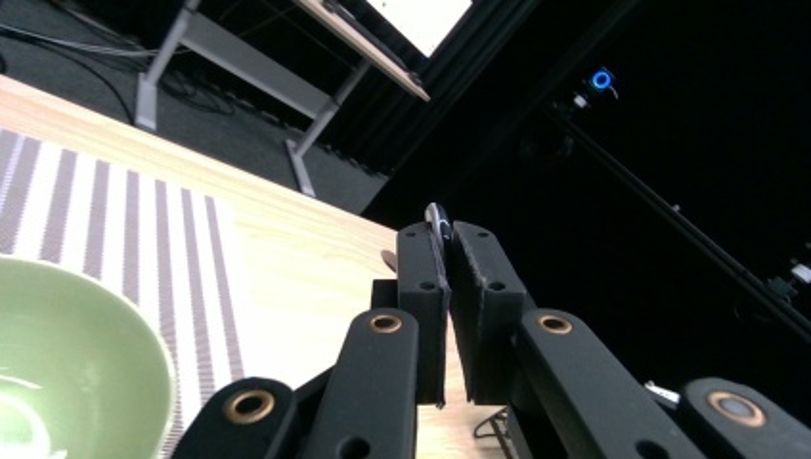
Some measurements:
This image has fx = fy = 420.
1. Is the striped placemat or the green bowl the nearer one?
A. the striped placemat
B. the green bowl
B
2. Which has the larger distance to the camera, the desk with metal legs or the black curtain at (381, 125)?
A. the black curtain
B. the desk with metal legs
A
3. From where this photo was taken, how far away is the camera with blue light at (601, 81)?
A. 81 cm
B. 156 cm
B
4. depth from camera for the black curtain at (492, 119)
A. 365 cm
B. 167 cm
B
